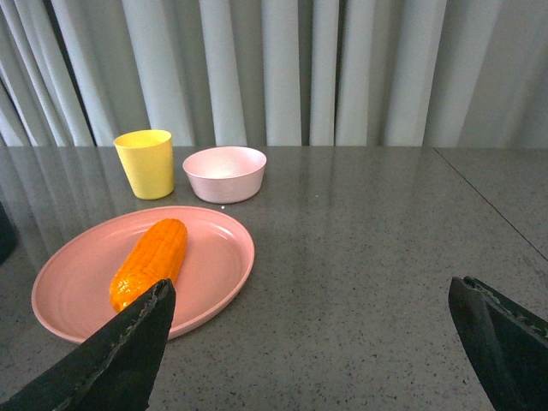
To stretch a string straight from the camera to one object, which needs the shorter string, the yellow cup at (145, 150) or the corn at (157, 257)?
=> the corn
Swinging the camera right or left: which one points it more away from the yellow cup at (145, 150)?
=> right
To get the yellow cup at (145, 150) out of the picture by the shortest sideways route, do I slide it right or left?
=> left
